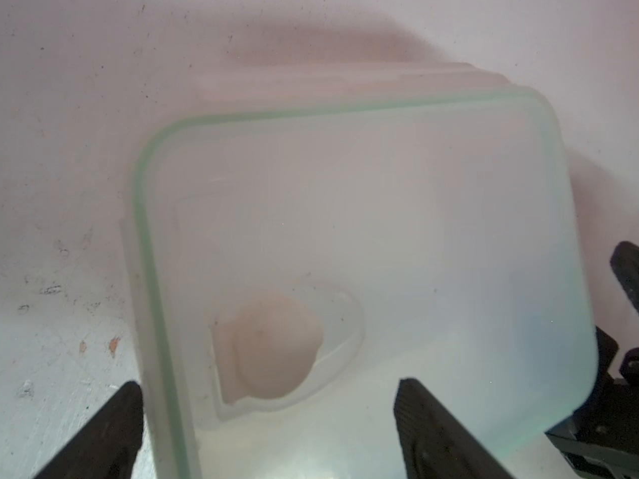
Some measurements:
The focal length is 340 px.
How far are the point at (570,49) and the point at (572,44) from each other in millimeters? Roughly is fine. ~6 mm
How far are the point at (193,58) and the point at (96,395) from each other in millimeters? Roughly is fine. ~154 mm
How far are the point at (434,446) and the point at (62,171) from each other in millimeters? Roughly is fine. ~161 mm
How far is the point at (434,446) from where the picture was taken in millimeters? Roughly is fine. ~85 mm
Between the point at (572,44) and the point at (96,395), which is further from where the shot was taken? the point at (572,44)
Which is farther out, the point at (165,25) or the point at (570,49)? the point at (570,49)
